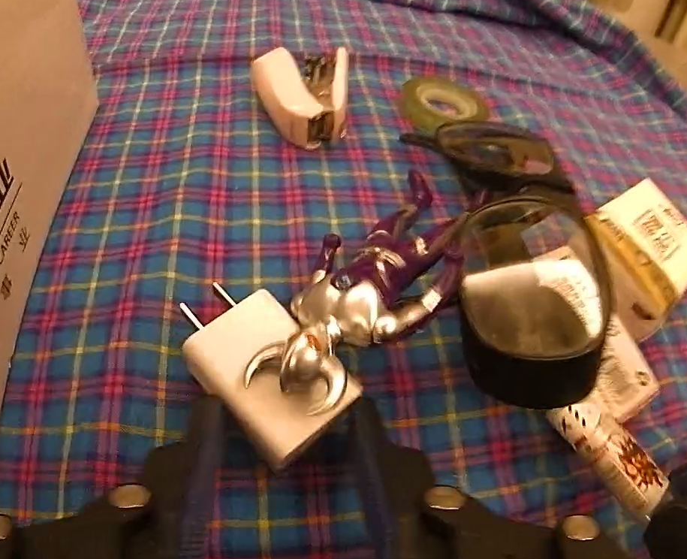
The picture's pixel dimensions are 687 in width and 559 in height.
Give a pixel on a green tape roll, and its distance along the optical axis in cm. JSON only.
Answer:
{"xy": [438, 99], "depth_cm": 23.8}

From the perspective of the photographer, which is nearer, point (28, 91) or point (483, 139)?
point (28, 91)

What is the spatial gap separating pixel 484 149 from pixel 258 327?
118 mm

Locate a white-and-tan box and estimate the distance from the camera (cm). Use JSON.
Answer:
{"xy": [656, 241], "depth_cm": 17.0}

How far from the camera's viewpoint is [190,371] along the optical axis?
135 mm

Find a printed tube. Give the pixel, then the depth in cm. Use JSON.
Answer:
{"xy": [611, 453], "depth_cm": 11.9}

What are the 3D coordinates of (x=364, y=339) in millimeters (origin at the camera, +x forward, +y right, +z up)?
(118, 5, -15)

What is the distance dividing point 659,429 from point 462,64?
9.17 inches

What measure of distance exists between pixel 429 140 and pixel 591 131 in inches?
5.55

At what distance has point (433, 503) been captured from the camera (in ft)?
0.26

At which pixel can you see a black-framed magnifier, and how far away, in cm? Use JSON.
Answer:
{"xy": [528, 286], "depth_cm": 13.0}

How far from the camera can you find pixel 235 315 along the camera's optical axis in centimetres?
12.4

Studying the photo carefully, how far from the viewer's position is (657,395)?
6.12 inches

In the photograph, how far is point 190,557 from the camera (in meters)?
0.07

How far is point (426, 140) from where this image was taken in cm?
20.1

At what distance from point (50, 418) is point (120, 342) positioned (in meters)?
0.03

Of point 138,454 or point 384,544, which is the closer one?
point 384,544

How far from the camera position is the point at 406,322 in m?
0.12

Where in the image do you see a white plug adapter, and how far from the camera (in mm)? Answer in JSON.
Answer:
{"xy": [266, 378], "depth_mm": 116}

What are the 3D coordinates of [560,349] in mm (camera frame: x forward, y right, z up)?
(116, 60, -19)

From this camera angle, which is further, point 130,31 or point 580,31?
point 580,31

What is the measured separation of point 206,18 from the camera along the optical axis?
272 millimetres

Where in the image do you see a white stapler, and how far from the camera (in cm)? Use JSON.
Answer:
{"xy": [304, 99], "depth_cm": 19.0}
